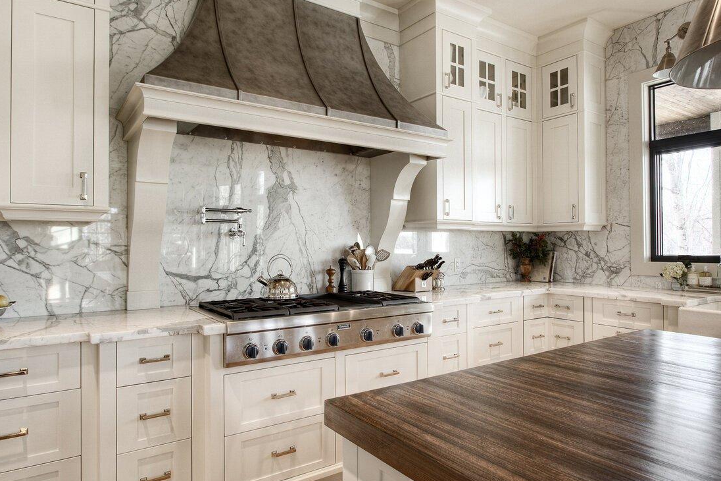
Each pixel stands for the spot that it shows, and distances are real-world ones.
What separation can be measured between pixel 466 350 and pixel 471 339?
9cm

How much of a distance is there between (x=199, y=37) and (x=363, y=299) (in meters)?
1.70

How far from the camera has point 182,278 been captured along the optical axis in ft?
9.01

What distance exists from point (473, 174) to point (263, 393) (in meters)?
2.28

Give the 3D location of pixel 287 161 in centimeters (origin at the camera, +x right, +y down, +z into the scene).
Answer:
(-47, -51, 312)

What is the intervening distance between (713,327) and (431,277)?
1702 mm

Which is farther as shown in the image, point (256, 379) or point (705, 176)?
point (705, 176)

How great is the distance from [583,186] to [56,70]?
3570 millimetres

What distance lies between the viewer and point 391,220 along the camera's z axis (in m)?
3.36

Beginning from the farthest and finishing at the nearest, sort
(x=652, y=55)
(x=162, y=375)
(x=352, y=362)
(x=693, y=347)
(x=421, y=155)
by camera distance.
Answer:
(x=652, y=55)
(x=421, y=155)
(x=352, y=362)
(x=162, y=375)
(x=693, y=347)

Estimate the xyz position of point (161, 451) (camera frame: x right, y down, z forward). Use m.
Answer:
(-0.88, 0.92, 2.13)

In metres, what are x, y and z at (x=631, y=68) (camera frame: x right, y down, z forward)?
(2.18, -1.38, 3.88)

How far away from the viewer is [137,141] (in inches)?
93.7

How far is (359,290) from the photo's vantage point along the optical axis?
3234 millimetres

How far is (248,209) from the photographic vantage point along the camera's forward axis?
287cm

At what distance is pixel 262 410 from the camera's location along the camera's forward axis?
2302 mm

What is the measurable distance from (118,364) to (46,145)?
39.3 inches

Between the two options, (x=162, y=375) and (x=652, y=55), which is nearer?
(x=162, y=375)

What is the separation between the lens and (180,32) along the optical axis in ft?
9.20

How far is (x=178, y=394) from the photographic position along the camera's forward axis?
2.16 m

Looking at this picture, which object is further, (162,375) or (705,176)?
(705,176)

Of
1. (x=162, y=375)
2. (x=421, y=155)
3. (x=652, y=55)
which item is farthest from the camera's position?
(x=652, y=55)

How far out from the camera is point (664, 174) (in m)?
3.81
